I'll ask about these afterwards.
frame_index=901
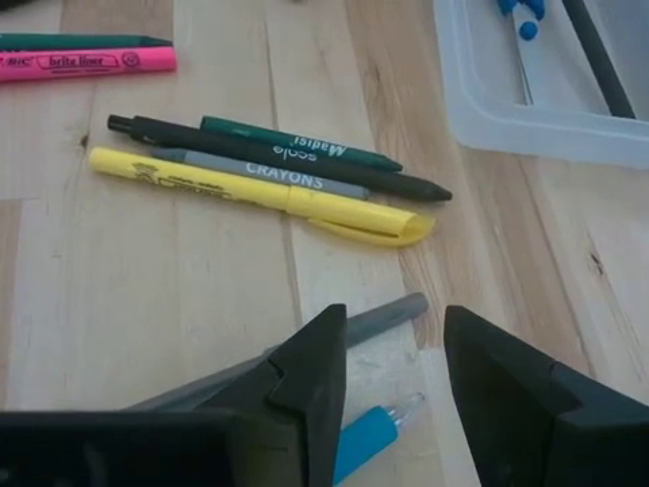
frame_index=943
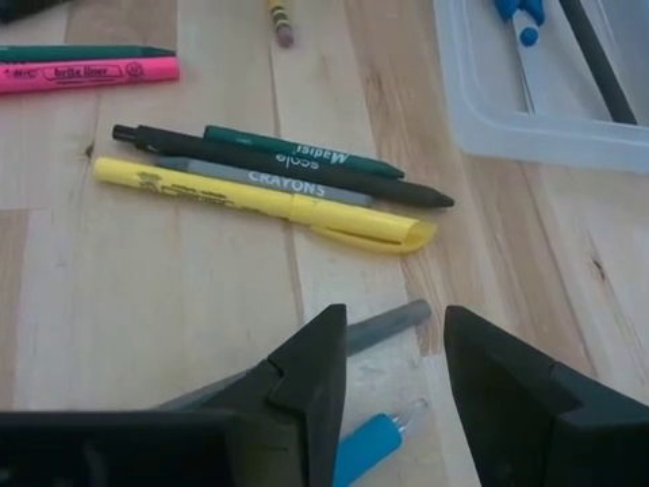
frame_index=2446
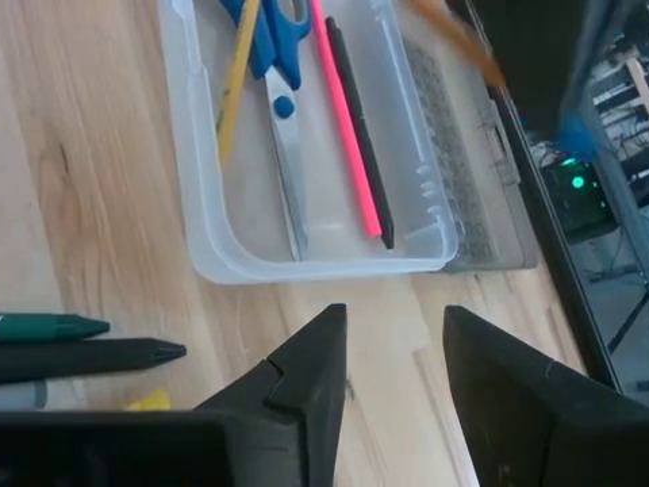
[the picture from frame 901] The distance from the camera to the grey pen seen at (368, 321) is 6.6 in.
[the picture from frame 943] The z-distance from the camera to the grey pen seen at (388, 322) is 6.7 in.
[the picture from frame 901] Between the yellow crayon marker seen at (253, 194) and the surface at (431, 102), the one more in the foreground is the yellow crayon marker seen at (253, 194).
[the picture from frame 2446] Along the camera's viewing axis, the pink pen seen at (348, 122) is 9.5 in out.
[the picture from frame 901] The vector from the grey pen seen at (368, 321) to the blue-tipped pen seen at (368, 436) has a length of 1.6 in.
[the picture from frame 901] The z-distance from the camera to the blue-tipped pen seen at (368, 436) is 5.8 in.
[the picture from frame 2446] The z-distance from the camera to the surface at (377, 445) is 7.9 in.
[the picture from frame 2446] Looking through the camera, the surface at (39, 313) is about 5.2 in away.
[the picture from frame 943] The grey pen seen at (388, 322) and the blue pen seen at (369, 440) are 1.7 in apart.
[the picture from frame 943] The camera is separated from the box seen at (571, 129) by 7.1 in.
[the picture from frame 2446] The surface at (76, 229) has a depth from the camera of 5.8 in.
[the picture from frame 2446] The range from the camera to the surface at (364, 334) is 8.6 in.
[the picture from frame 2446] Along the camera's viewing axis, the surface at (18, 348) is 4.8 in out.
